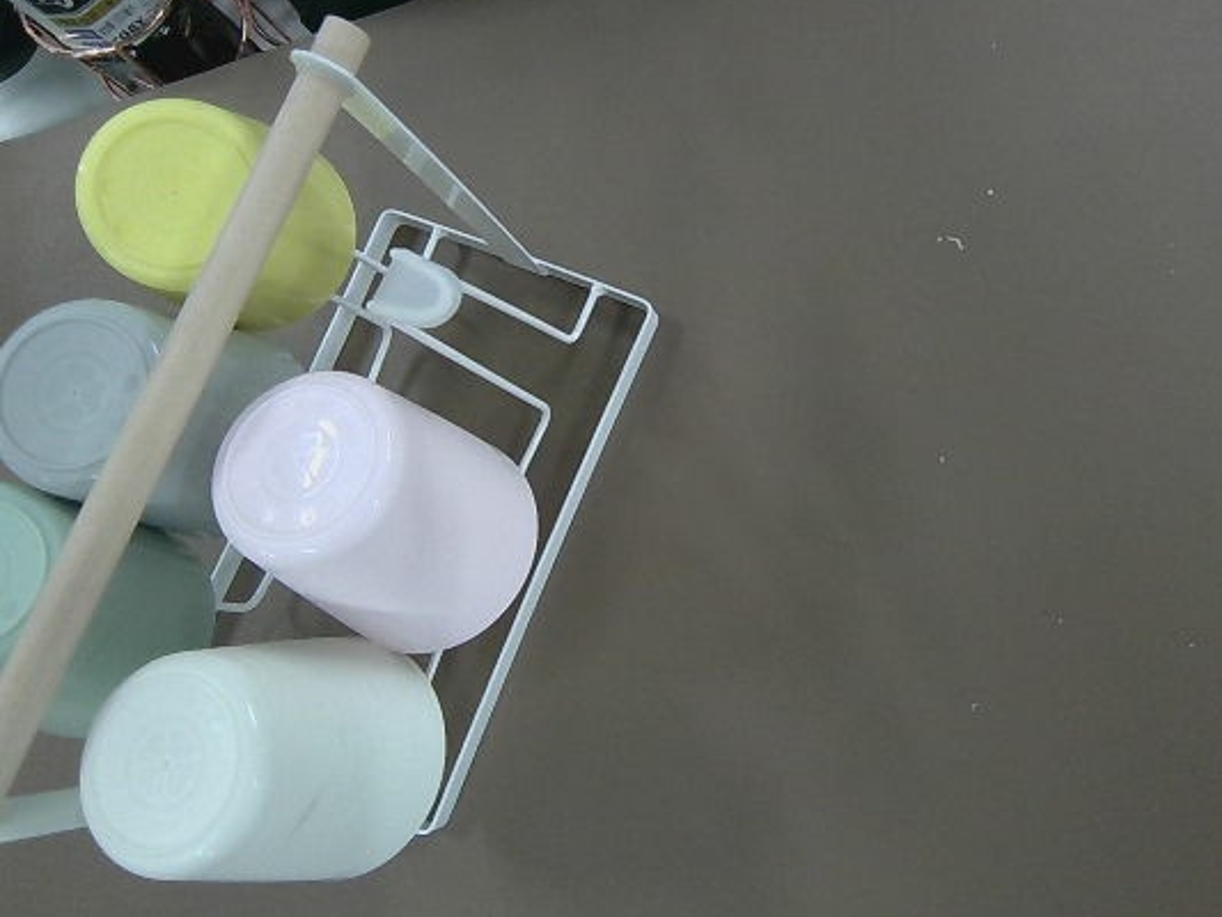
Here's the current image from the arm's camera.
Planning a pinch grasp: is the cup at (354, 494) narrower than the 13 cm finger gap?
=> Yes
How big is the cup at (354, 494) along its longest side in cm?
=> About 10 cm.
